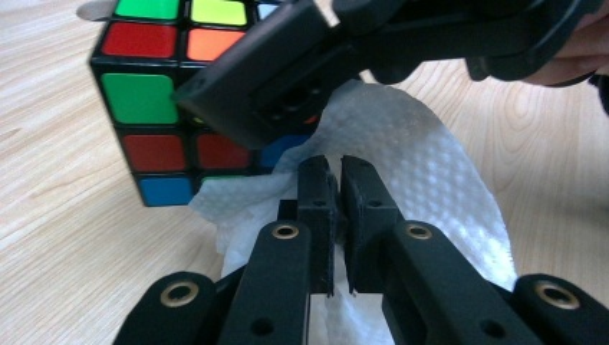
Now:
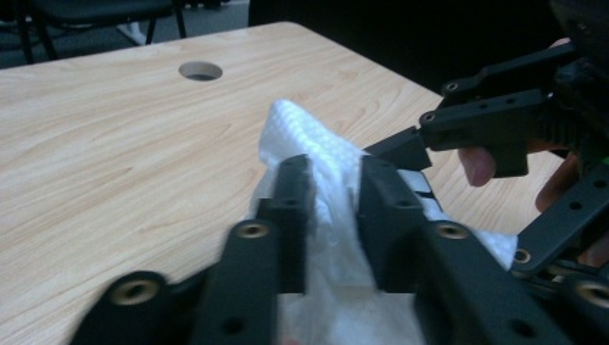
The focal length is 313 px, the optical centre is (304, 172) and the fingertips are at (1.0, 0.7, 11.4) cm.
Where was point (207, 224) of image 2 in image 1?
[114, 176]
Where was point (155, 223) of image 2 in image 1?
[51, 184]
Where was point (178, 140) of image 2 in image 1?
[78, 90]
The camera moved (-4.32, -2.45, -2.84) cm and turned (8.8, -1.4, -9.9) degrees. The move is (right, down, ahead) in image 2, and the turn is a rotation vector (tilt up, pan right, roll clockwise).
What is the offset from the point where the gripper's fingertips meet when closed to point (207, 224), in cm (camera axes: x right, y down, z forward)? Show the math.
Same point in image 1: (114, 176)
Lens distortion: small
Without the rotation = (114, 176) rotated by (-8.8, 1.4, 9.9) degrees = (121, 192)
Parallax in x = 121 - 207 = -86 px
Pixels from centre = 121 - 304 = -183 px
Depth = (focal length · move right - pixels from centre · move ahead) / parallax = (313 · (-4.32) - (-183) · (-2.84)) / (-86) = (-1352.16 - 519.72) / (-86) = -1871.88 / (-86) = 21.8 cm
Right of the camera = (x - centre x) · depth / focal length = (207 - 304) · 21.8 / 313 = -6.8 cm
Down from the camera = (y - centre y) · depth / focal length = (224 - 172) · 21.8 / 313 = 3.6 cm
Offset = (right, down, depth) - fingertips = (-6.8, 3.6, 21.8) - (1.0, 0.7, 11.4) = (-7.8, 2.9, 10.4) cm
Between the fingers? no
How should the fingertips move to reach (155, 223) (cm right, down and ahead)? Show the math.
Same point in image 1: (51, 184)
Lens distortion: small
Without the rotation = (51, 184) rotated by (-8.8, 1.4, 9.9) degrees = (59, 189)
Parallax in x = 59 - 155 = -96 px
Pixels from centre = 59 - 304 = -245 px
Depth = (focal length · move right - pixels from centre · move ahead) / parallax = (313 · (-4.32) - (-245) · (-2.84)) / (-96) = (-1352.16 - 695.8) / (-96) = -2047.96 / (-96) = 21.3 cm
Right of the camera = (x - centre x) · depth / focal length = (155 - 304) · 21.3 / 313 = -10.1 cm
Down from the camera = (y - centre y) · depth / focal length = (223 - 172) · 21.3 / 313 = 3.5 cm
Offset = (right, down, depth) - fingertips = (-10.1, 3.5, 21.3) - (1.0, 0.7, 11.4) = (-11.1, 2.8, 9.9) cm
Between the fingers? no
